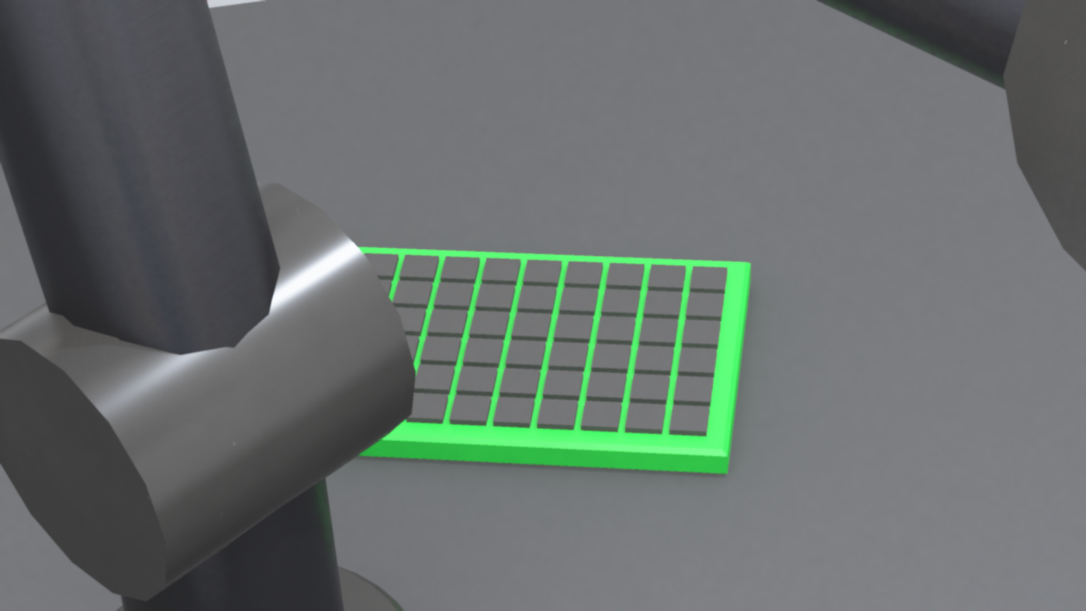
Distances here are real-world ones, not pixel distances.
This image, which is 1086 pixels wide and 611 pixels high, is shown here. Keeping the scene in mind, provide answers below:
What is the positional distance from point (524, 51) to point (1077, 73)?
84.6 centimetres

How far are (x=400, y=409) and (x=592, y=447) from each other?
22.1cm

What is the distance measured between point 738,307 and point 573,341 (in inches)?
3.01

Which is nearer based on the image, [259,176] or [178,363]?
[178,363]

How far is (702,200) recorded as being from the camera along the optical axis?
1.396 meters

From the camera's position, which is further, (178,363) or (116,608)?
(116,608)

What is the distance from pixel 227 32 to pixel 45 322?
560 mm

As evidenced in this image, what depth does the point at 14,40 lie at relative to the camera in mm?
917

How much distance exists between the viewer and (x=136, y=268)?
95.9cm

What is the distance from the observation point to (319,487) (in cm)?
105.5

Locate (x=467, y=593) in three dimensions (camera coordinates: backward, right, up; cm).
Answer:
(-120.3, -3.1, -11.8)

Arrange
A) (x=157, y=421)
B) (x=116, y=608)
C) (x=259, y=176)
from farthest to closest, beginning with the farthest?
(x=259, y=176) → (x=116, y=608) → (x=157, y=421)

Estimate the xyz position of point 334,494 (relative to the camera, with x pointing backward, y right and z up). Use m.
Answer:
(-1.253, -0.089, -0.081)

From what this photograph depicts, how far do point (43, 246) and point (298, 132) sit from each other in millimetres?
494

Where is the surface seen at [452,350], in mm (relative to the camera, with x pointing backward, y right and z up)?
(-1295, -40, -20)

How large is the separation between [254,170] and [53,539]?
41.8 cm

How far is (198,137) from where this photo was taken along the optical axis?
3.118 feet

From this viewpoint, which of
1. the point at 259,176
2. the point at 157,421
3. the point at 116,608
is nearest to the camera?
the point at 157,421

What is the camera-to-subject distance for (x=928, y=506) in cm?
122.7

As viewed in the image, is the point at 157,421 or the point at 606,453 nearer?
the point at 157,421

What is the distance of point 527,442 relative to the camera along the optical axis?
1.252 meters

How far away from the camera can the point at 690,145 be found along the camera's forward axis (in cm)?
143.0

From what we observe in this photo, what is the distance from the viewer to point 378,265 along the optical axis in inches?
52.91
